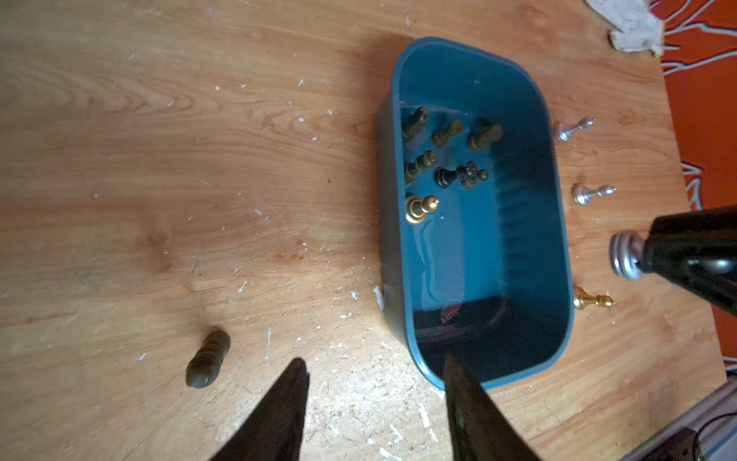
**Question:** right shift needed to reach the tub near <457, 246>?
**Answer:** Yes.

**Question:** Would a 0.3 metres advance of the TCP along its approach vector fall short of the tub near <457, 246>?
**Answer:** No.

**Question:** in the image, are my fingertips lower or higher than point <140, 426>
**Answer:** Higher.

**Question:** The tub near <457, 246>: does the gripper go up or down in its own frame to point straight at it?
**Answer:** Down.

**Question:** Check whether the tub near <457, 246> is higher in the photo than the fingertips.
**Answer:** Yes.

